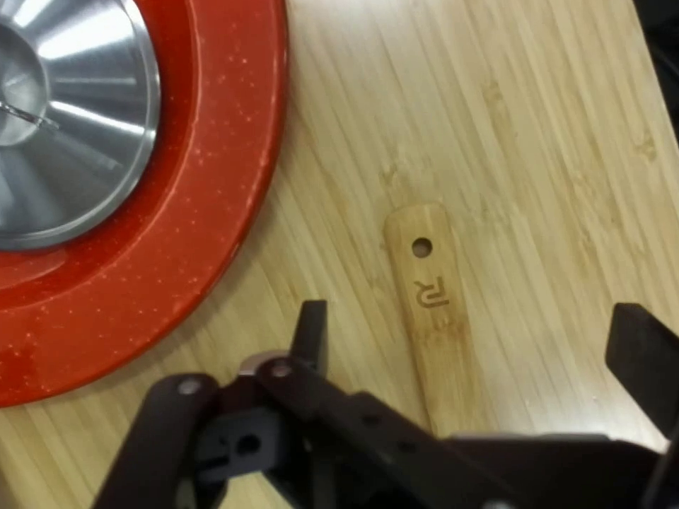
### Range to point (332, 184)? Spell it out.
Eight inches.

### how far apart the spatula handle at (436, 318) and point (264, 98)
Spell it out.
Four inches.

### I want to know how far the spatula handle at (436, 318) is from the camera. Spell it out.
Eight inches.

